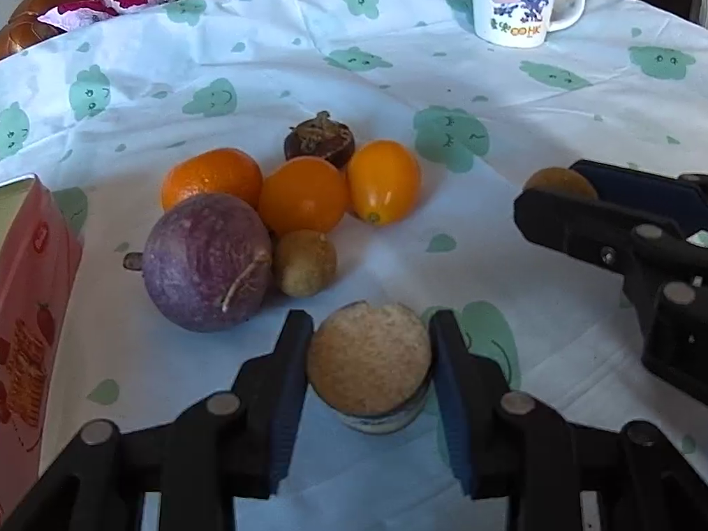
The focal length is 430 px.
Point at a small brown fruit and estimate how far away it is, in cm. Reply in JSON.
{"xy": [304, 263], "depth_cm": 15.3}
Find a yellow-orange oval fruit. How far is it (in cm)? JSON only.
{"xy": [384, 182], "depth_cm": 18.1}
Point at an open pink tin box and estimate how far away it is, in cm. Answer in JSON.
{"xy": [12, 332], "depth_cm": 11.6}
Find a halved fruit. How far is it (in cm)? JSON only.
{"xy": [369, 360], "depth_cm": 10.4}
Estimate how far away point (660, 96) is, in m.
0.287
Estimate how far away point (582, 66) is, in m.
0.342
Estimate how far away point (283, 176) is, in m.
0.177
